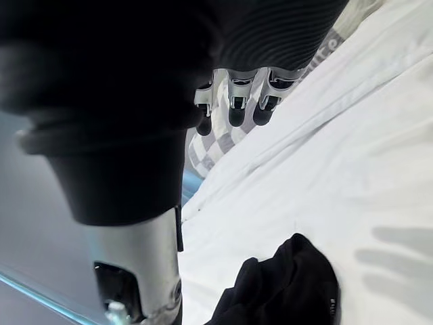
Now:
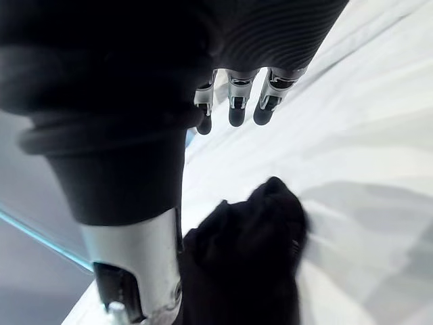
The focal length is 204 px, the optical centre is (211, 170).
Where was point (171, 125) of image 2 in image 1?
on the gripper
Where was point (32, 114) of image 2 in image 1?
on the gripper
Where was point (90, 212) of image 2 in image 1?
on the gripper
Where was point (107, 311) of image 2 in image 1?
on the gripper
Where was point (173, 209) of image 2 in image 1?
on the gripper
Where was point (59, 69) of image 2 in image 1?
on the gripper
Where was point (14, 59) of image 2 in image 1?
on the gripper
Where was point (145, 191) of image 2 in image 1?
on the gripper
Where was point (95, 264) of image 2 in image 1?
on the gripper
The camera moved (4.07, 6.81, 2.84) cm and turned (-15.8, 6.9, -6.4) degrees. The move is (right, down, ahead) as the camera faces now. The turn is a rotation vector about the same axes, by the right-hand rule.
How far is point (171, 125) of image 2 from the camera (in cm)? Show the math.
In image 1: it moves with the camera, so can't triangulate
Estimated depth: about 5.3 cm
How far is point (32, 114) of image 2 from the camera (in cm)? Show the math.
In image 1: it moves with the camera, so can't triangulate
Estimated depth: about 4.6 cm
